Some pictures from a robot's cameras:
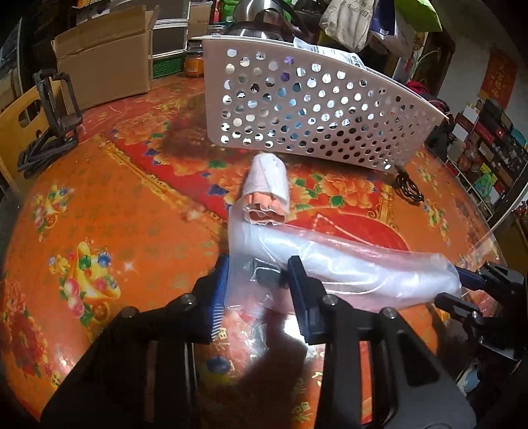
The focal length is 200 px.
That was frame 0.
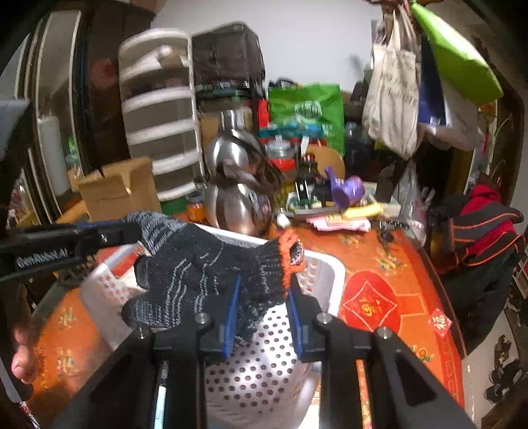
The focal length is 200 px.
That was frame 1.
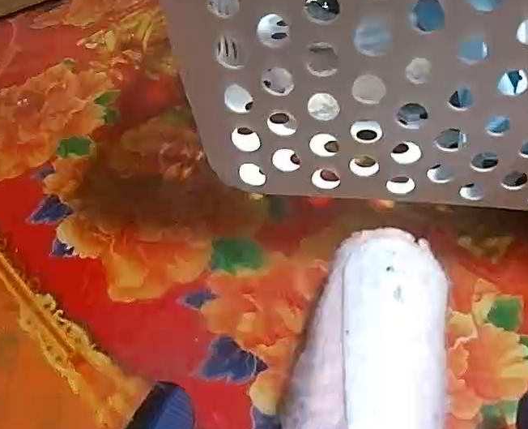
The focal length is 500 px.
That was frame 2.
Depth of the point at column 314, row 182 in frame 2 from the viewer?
0.152 m.
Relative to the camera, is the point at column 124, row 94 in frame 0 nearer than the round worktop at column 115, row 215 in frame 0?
No.
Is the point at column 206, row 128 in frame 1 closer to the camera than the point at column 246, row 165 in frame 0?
No.
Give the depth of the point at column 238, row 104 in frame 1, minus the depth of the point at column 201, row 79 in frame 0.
0.367 m.
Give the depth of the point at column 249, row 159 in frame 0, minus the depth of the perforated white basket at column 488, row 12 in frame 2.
0.121 m.
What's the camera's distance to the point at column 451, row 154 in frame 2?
0.130 m.
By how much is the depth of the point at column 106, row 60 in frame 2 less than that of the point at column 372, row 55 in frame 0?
0.435 m.
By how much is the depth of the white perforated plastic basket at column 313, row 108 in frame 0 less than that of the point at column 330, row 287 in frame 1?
0.053 m.
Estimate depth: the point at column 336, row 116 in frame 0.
0.166 m.
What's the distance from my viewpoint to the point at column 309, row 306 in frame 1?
0.089 m.
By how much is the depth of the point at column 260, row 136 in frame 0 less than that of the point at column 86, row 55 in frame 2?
0.074 m.
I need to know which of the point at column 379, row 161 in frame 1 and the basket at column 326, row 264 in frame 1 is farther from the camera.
The point at column 379, row 161 in frame 1.
